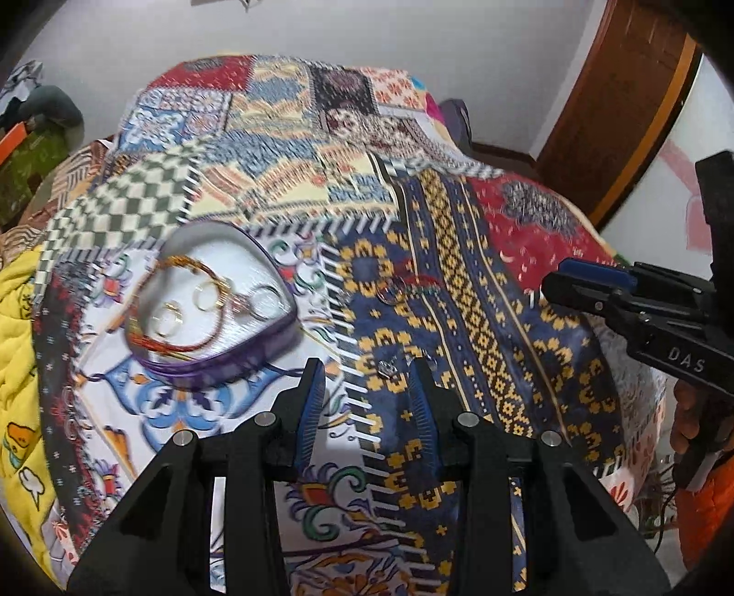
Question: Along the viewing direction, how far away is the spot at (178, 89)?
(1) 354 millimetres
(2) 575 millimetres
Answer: (1)

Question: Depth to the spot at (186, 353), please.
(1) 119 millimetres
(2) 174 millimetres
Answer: (1)

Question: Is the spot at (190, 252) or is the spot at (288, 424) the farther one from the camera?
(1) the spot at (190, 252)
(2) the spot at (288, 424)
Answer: (1)

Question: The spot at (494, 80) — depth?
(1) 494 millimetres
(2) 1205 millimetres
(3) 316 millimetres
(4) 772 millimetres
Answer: (2)

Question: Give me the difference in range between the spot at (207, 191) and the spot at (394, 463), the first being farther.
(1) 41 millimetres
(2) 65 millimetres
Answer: (2)

